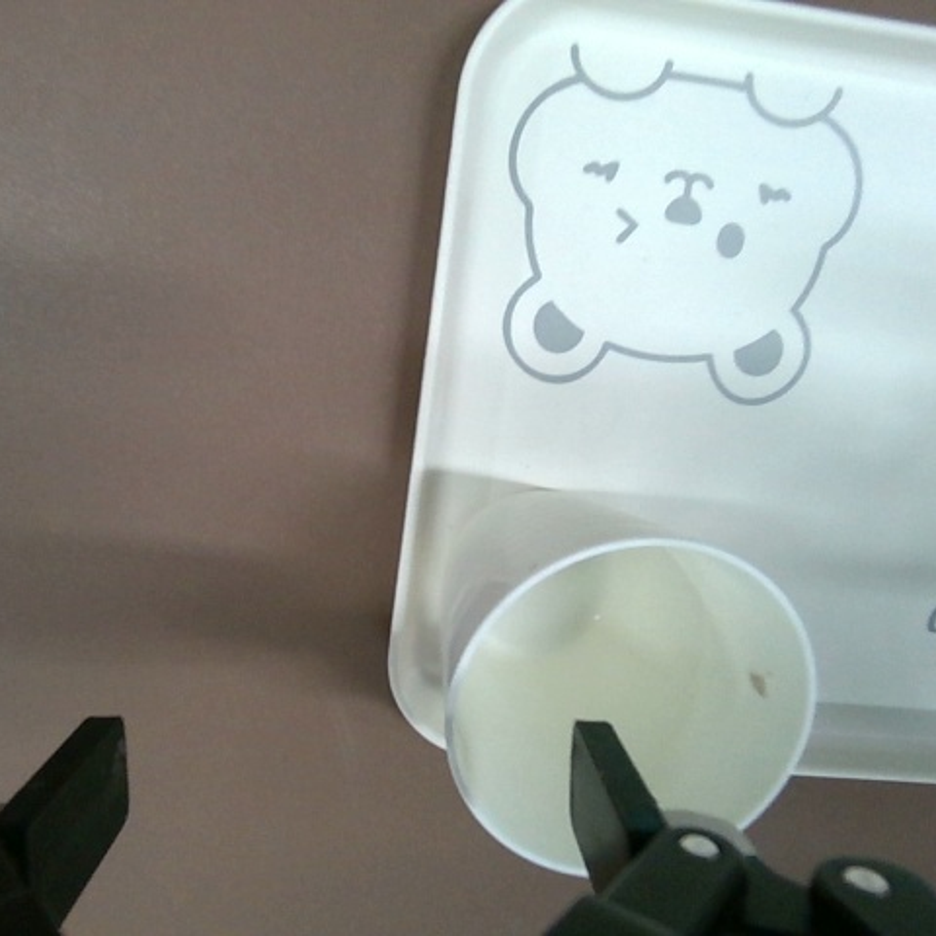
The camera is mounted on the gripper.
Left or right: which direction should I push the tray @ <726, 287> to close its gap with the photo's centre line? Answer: Left
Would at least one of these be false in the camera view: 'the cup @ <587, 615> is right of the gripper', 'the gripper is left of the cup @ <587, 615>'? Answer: No
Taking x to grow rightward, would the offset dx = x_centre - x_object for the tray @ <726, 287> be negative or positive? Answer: Negative
